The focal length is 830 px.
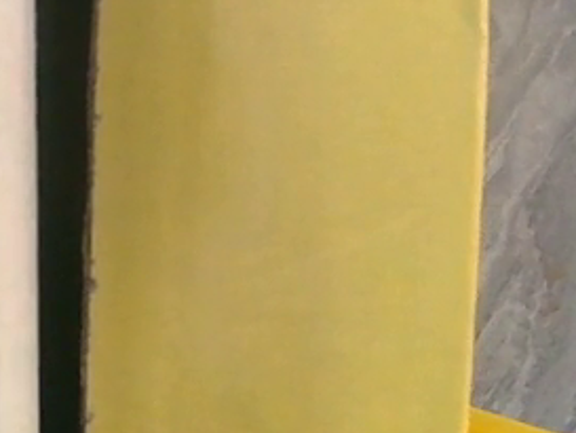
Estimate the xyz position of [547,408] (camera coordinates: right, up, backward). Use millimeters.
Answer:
(59, -43, -199)

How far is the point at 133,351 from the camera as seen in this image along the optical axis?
0.06m

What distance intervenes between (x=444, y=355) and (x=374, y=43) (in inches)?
0.92

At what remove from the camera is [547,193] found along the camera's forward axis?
19.2 centimetres

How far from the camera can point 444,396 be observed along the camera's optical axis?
6.3 centimetres

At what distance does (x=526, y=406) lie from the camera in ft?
0.65

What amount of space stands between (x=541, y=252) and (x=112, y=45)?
0.516ft

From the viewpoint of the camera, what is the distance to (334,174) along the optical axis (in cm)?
5.9

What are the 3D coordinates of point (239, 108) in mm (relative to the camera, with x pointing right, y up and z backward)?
(-3, 7, -56)

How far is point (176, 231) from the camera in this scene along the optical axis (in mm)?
56

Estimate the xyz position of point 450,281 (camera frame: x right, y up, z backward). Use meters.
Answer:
(0.012, -0.005, -0.062)

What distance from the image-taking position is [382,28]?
58 millimetres

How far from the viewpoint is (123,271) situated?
56 mm

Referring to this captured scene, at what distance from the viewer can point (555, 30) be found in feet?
0.62

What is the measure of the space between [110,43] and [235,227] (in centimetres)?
1.5
